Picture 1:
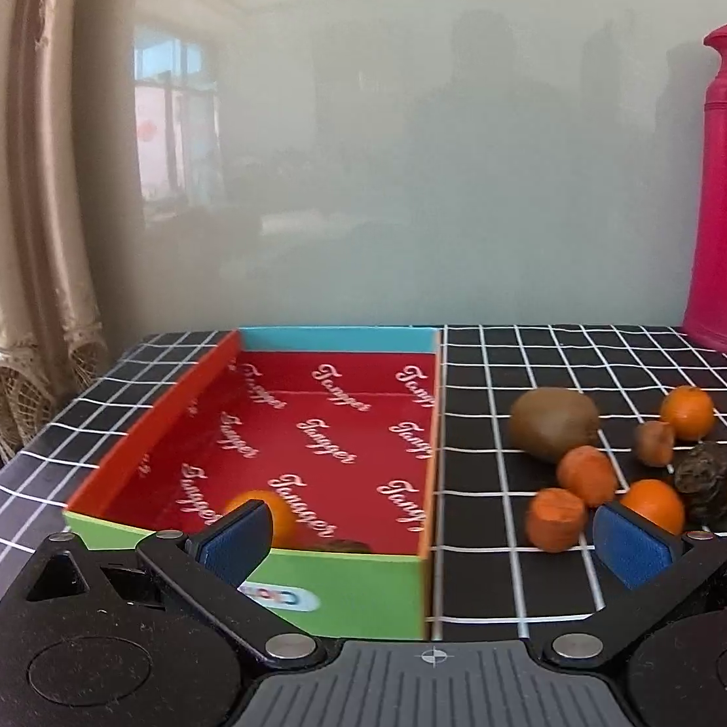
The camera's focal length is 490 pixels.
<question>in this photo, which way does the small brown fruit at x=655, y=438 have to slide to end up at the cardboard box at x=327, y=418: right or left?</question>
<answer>left</answer>
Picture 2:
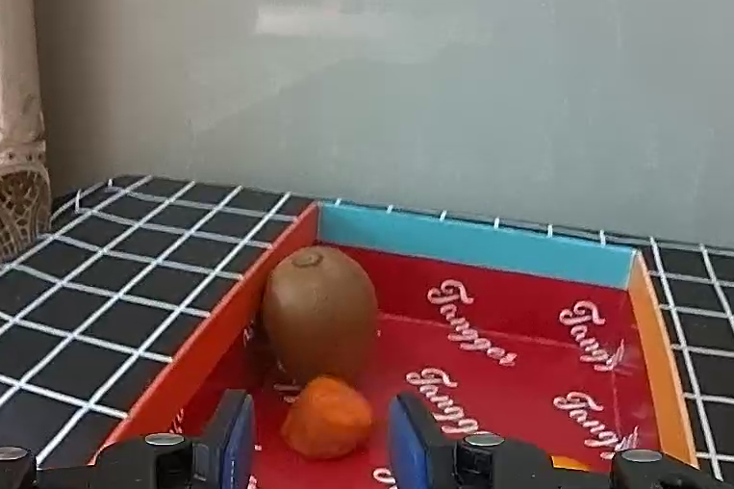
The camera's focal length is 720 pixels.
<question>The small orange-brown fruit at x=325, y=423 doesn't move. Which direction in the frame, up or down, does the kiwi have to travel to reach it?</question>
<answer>down</answer>
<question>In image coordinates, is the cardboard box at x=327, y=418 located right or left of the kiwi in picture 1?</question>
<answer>left</answer>
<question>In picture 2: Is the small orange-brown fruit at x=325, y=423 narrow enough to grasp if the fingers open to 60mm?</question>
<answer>Yes</answer>
